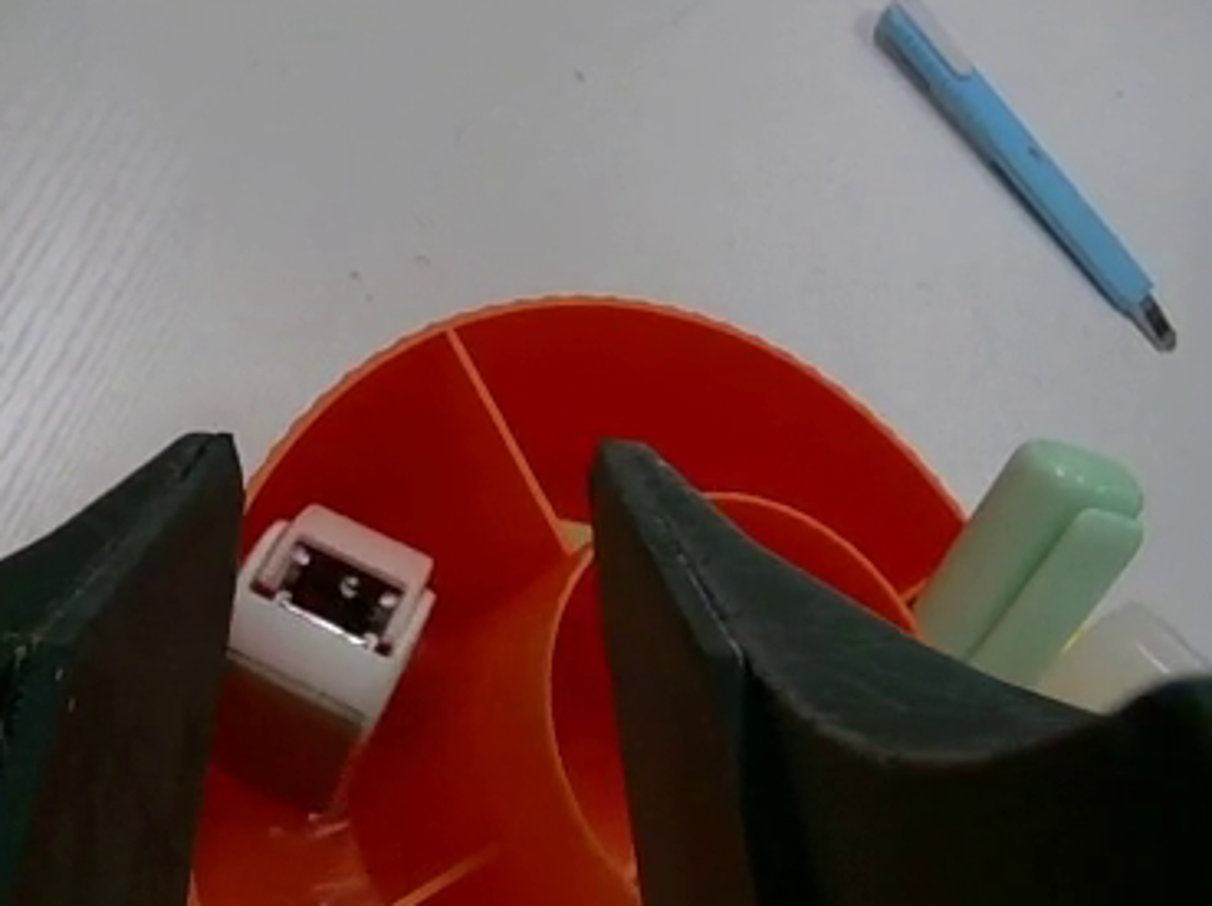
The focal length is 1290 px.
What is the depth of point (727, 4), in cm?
41.1
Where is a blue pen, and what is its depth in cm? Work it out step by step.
Pixel: (908, 27)
Edges: (887, 8), (1174, 333)
Size in pixels = √((1174 − 887)² + (333 − 8)²) = 434 px
Real size ≈ 14.0 cm
Distance = focal length × real size / size in pixels = 1290 × 14.0 / 434 = 41.6 cm
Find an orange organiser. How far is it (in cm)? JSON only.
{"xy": [471, 881], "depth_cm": 17.6}
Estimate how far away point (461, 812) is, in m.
0.181
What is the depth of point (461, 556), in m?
0.216
